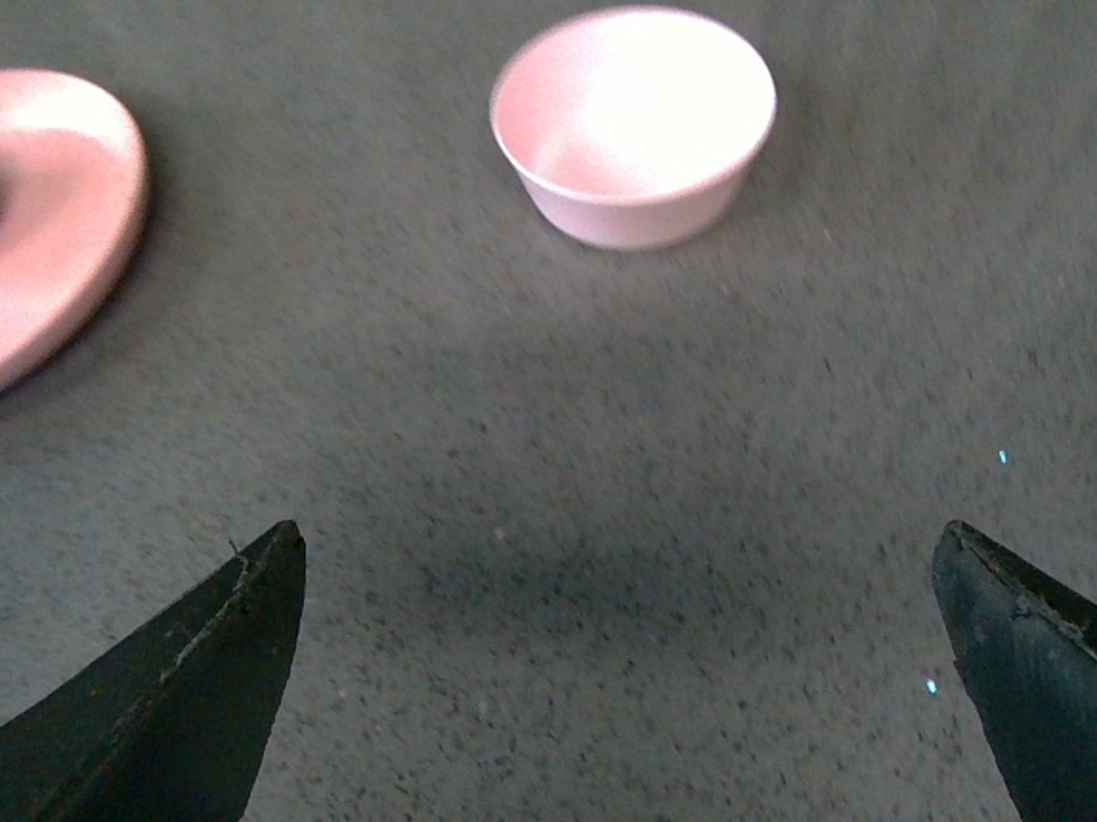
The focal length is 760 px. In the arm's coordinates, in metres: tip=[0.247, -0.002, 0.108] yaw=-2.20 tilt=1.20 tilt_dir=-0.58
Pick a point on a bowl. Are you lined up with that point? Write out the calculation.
Bowl: at (629, 113)
Spot straight below the gripper: (646, 785)
Gap right in the image ≈ 0.010 m (measured in the arm's xy plane; from this camera angle, the point appears left of the landing spot)
Gap up in the image ≈ 0.294 m
Image right, in the arm's axes = (cos(yaw), sin(yaw)) = (cos(-2.20), sin(-2.20)) = (-0.589, -0.808)
Image up, in the arm's axes = (-sin(yaw), cos(yaw)) = (0.808, -0.589)
Move = gap right × image right + gap up × image up = 0.010 × (-0.589, -0.808) + 0.294 × (0.808, -0.589) = (0.232, -0.181) m
Target = tip + move = (0.247, -0.002) + (0.232, -0.181) = (0.479, -0.183) m
Distance to move = √(0.232² + (-0.181)²) = 0.294 m
Lined up (within 0.02 m)? 0.294 ≥ 0.02, so no
